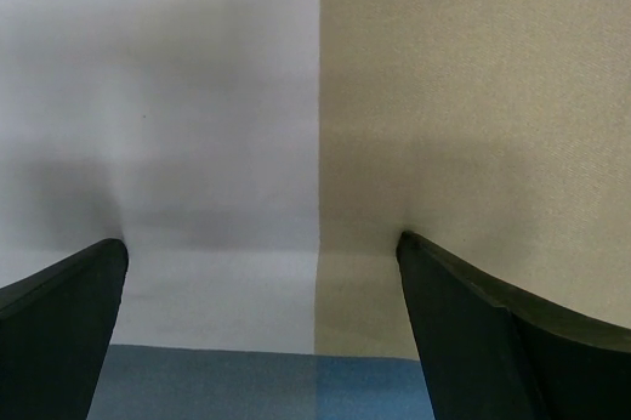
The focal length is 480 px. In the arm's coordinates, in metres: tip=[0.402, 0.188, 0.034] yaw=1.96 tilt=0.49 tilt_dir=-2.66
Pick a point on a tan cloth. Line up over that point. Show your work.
Tan cloth: at (493, 22)
Where the gripper would land: (262, 243)
Offset right in the picture ≈ 0.060 m
Offset up in the picture ≈ 0.065 m
Picture right, in the arm's axes = (cos(yaw), sin(yaw)) = (cos(1.96), sin(1.96)) = (-0.379, 0.925)
Picture up, in the arm's axes = (-sin(yaw), cos(yaw)) = (-0.925, -0.379)
Move = offset right × picture right + offset up × picture up = 0.060 × (-0.379, 0.925) + 0.065 × (-0.925, -0.379) = (-0.083, 0.031) m
New position = tip + move = (0.402, 0.188) + (-0.083, 0.031) = (0.319, 0.219) m
Length of the move = √((-0.083)² + 0.031²) = 0.089 m
Already lined up (within 0.02 m)? 0.089 ≥ 0.02, so no
